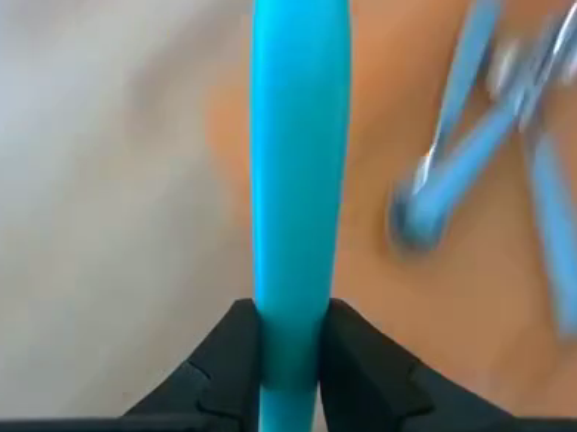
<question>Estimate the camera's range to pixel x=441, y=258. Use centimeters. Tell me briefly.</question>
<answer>23 cm, roughly.</answer>
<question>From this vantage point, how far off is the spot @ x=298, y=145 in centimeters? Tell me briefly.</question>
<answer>8 cm.</answer>
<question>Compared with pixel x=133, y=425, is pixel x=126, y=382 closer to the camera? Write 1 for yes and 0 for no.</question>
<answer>0</answer>
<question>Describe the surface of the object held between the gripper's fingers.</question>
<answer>It looks smooth and plain, with no visible pattern.</answer>
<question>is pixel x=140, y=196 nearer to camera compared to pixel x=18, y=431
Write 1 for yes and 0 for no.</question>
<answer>0</answer>
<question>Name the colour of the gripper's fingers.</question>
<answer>Black</answer>
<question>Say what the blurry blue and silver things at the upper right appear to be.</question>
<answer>They look like utensils with blue handles and shiny metal parts, though they are too blurry to identify exactly.</answer>
